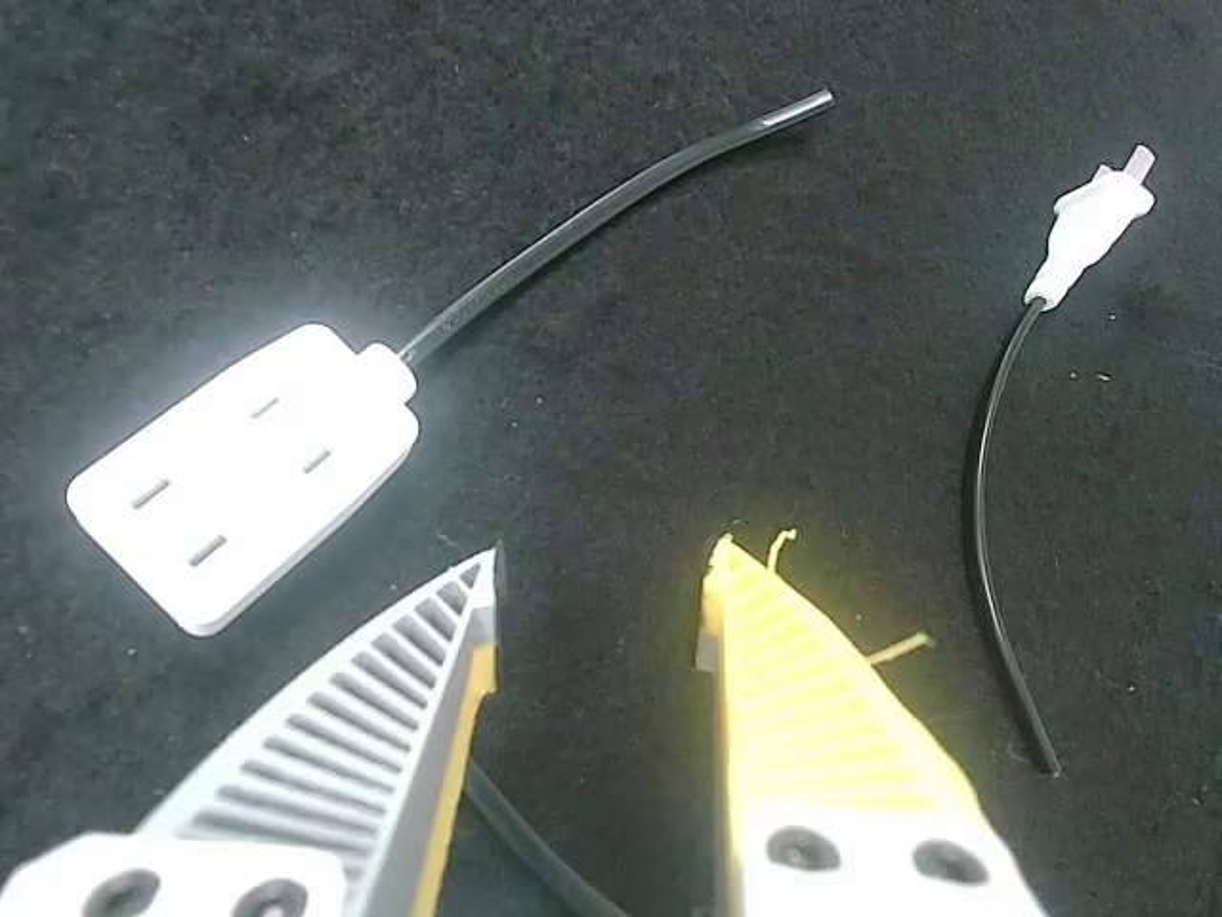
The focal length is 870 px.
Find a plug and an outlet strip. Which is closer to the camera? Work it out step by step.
Plug: at (1093, 222), depth ≈ 23.8 cm
Outlet strip: at (245, 470), depth ≈ 13.0 cm
Comparison: 13.0 < 23.8
Answer: outlet strip
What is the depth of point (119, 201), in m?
0.15
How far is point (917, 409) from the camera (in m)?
0.21
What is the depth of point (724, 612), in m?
0.12
